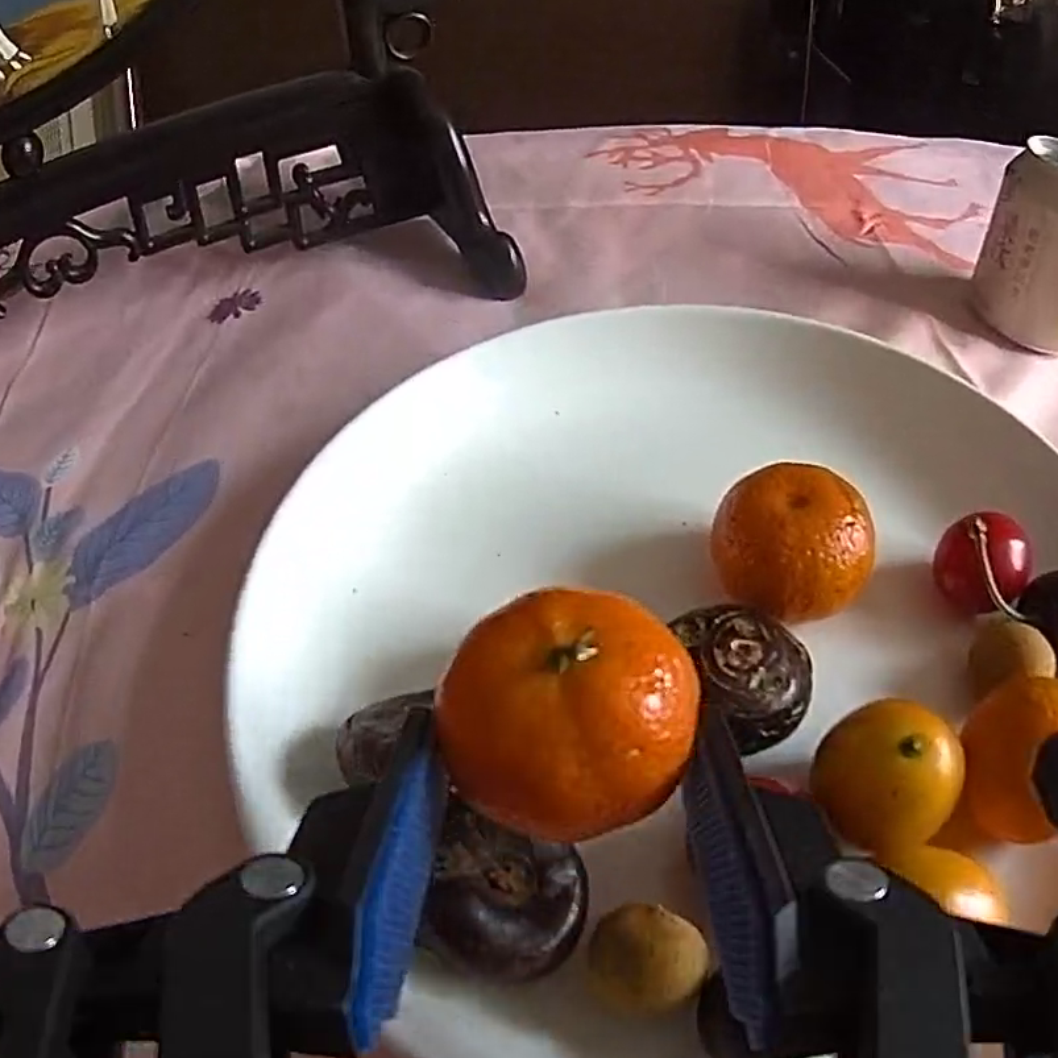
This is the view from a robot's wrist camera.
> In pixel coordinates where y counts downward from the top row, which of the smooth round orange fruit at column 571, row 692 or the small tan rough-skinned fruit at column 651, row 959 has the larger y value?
the small tan rough-skinned fruit
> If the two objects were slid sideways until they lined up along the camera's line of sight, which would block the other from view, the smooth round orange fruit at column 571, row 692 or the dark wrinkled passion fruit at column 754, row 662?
the smooth round orange fruit
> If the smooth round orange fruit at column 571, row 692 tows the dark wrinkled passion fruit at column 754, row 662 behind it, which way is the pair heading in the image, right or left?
left
